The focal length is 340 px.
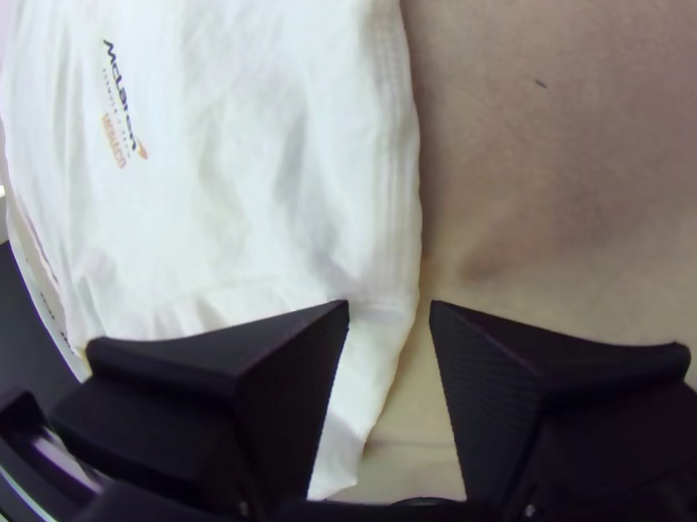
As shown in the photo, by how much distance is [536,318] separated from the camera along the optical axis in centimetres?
11.4

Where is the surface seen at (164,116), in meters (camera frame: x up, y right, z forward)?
(0.067, -0.093, 0.139)

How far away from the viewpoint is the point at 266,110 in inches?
4.55

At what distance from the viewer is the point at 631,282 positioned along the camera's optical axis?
0.092 m

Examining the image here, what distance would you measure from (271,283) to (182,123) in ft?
0.282

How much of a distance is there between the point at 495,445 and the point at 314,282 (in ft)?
0.301

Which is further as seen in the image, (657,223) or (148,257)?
(148,257)

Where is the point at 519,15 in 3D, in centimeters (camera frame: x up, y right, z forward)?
(7.0, 4.7, 6.9)

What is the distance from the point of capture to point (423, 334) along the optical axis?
132 millimetres

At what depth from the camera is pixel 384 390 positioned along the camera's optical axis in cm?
15.3

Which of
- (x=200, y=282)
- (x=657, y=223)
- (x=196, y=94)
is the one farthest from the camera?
(x=200, y=282)

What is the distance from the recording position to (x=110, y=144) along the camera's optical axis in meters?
0.169

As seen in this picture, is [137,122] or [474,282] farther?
[137,122]

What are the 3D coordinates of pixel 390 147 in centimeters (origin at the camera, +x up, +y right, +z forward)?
(3.3, 1.2, 9.3)

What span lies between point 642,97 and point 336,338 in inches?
4.83

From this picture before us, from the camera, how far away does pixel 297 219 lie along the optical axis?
12.8cm

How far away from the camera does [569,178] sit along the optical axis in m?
0.087

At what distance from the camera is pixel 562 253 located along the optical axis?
9.9cm

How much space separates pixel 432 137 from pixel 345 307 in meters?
0.062

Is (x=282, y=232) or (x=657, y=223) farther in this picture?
(x=282, y=232)

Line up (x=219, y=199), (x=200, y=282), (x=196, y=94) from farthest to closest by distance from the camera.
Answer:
(x=200, y=282), (x=219, y=199), (x=196, y=94)

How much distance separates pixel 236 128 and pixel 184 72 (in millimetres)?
42

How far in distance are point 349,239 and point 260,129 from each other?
5.5 centimetres
